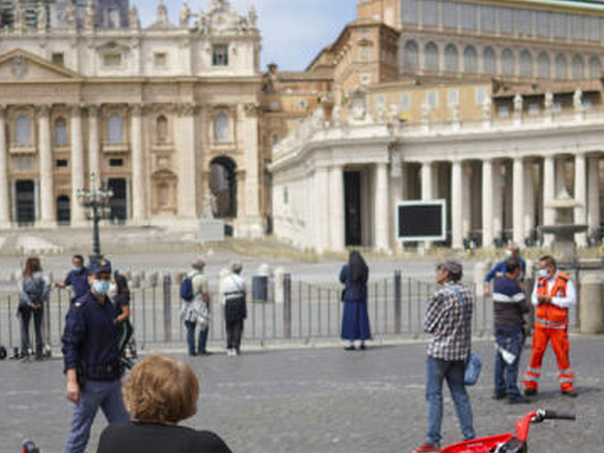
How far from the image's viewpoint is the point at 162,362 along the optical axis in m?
3.39

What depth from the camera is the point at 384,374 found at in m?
14.0

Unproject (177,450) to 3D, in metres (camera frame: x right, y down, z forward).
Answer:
(-0.39, 0.71, 3.27)

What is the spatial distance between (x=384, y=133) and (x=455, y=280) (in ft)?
141

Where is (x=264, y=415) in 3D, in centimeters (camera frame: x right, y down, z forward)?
(-40, 199, 1100)

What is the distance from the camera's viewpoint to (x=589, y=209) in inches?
2312

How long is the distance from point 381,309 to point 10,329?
852 centimetres

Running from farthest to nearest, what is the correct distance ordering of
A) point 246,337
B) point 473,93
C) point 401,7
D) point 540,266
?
1. point 401,7
2. point 473,93
3. point 246,337
4. point 540,266

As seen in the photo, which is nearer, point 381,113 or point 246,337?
point 246,337

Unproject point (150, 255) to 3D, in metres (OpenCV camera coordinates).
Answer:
(-8.51, 1.60, 58.03)

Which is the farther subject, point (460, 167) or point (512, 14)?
point (512, 14)

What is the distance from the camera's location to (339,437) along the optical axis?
9.85 m

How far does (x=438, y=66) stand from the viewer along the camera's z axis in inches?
3049

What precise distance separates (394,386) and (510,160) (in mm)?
49005

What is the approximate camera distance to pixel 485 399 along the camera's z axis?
12103mm

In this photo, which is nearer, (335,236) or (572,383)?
(572,383)

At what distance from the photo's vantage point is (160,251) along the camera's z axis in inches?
2405

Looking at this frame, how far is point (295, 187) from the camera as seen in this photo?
66.4 metres

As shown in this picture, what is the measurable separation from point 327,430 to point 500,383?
8.52 ft

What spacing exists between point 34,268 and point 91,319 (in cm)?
851

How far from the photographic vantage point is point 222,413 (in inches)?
436

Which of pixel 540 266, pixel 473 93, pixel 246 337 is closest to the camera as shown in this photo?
pixel 540 266

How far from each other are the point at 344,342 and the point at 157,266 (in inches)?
1113
